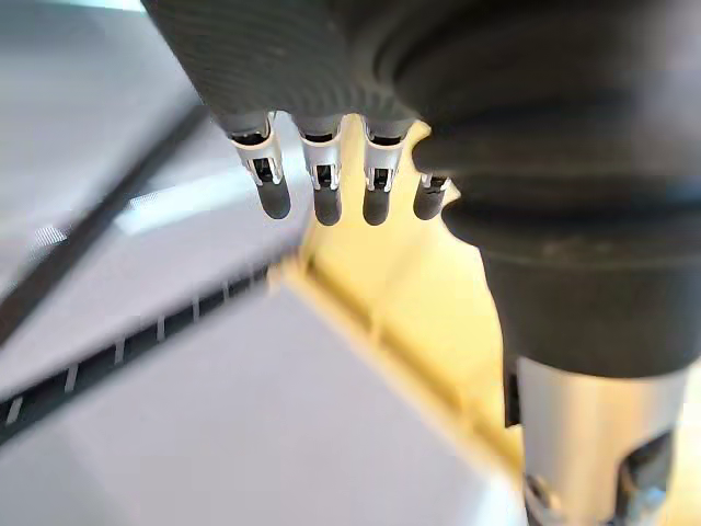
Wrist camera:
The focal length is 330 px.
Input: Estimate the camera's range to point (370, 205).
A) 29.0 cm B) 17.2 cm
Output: B)
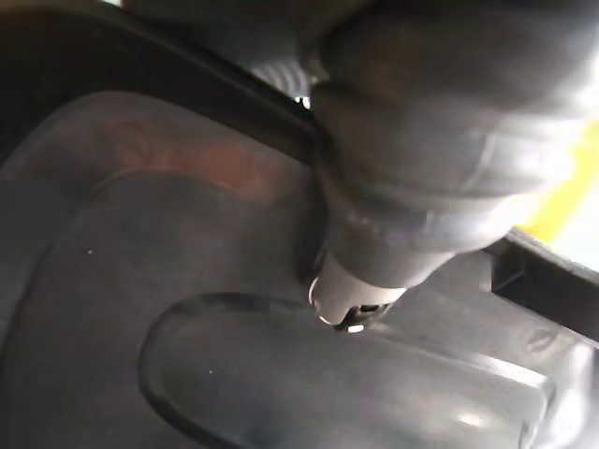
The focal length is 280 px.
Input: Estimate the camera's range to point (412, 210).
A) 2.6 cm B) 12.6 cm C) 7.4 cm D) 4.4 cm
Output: C)
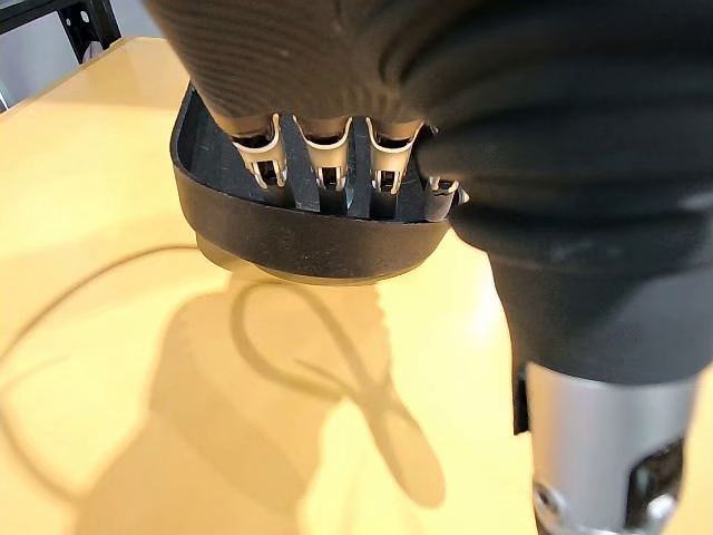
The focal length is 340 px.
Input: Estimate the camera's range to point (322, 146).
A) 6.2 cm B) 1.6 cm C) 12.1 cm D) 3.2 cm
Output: C)
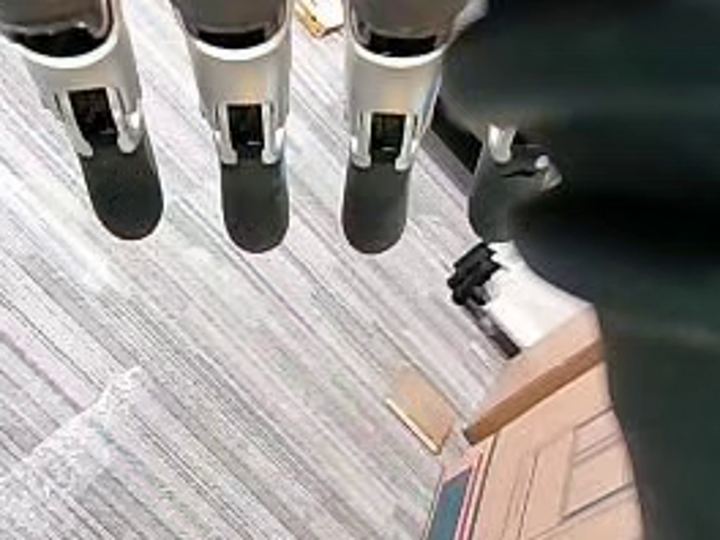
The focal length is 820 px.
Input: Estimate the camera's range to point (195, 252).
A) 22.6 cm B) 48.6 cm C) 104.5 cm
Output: C)
